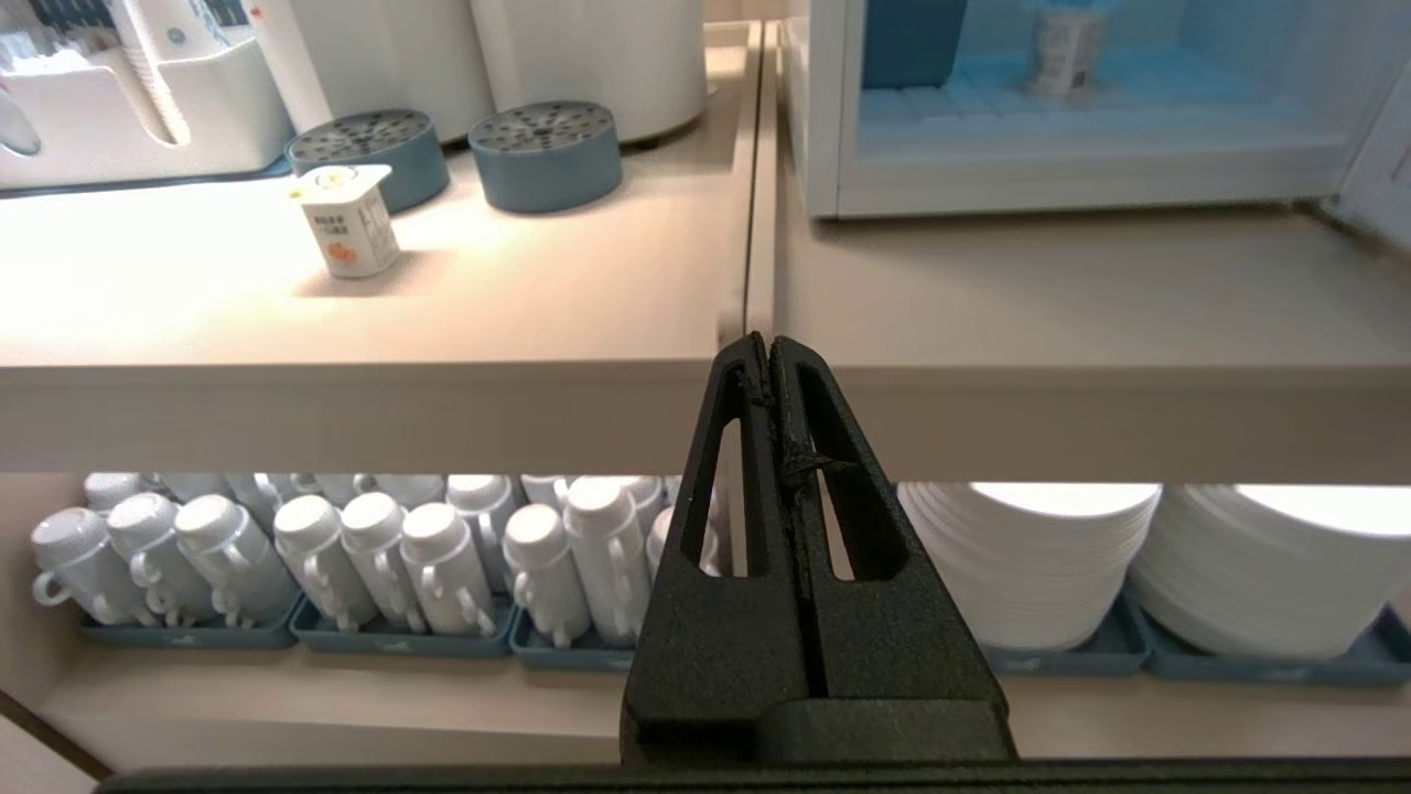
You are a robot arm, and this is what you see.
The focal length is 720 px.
Measure longest side of the cup at pixel column 343, row 221. -> 0.079 metres
How far apart, point to point, are the door at pixel column 1372, row 165 and the cup at pixel column 343, row 221? -> 0.646 metres
